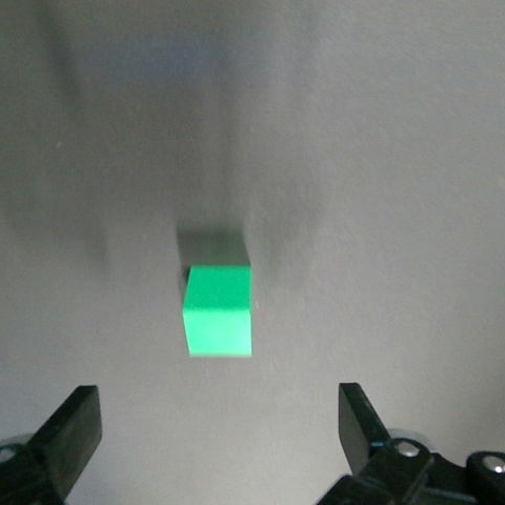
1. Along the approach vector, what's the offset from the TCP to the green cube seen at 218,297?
Roughly 5.2 centimeters.
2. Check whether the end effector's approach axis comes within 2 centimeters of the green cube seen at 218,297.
Nope
